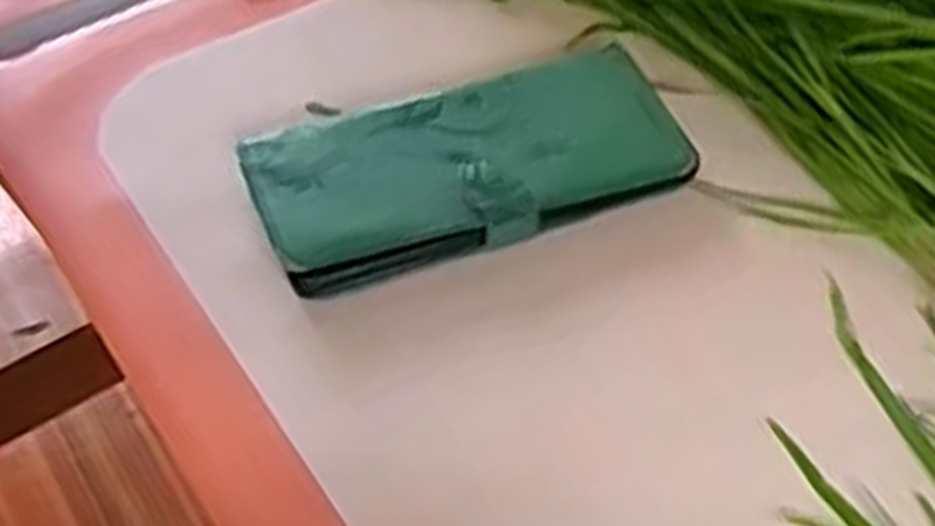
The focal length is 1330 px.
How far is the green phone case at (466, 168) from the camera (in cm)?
50.1
